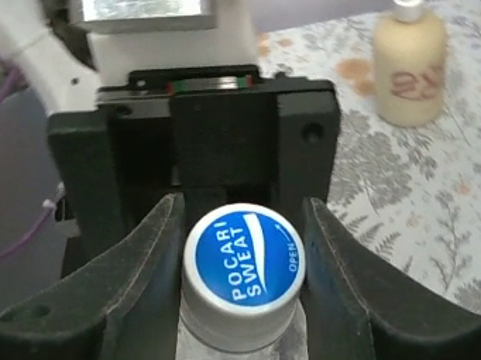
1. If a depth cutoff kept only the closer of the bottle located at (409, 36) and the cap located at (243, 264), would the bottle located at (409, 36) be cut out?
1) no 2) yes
2
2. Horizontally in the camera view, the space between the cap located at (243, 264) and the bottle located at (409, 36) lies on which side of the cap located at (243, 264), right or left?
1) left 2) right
2
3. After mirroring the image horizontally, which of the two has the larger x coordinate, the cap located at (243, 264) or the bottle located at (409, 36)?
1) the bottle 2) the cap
2
